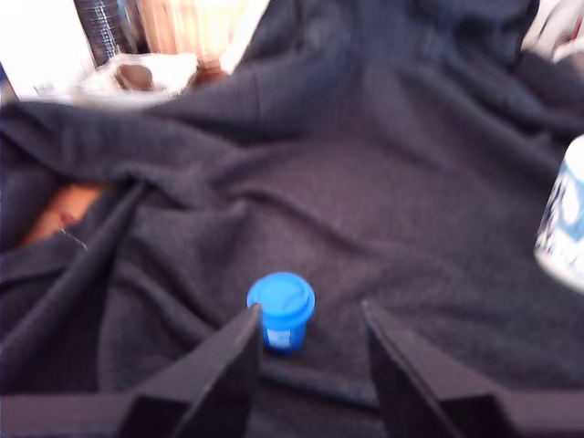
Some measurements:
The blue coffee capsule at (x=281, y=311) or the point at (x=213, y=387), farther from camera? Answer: That's the blue coffee capsule at (x=281, y=311).
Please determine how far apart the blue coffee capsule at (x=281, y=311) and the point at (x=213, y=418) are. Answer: They're about 11.7 cm apart.
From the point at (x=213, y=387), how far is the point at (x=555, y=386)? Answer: Roughly 19.8 cm in a straight line.
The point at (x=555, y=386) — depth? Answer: Depth: 20.8 cm.
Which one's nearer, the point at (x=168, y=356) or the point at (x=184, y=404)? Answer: Closer: the point at (x=184, y=404)
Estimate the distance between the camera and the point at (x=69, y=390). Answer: Around 21.0 cm.
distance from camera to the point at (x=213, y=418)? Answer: Approximately 8.7 cm.
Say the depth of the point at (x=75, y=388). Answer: 21.1 cm or so.
